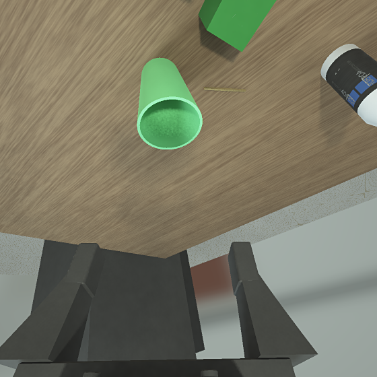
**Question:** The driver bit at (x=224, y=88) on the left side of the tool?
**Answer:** no

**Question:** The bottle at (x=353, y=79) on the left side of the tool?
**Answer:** no

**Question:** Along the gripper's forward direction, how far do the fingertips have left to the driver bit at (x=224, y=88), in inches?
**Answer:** 11.3in

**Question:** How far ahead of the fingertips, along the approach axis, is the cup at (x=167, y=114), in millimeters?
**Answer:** 232mm

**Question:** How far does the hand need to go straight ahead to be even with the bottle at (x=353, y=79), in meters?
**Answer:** 0.247m

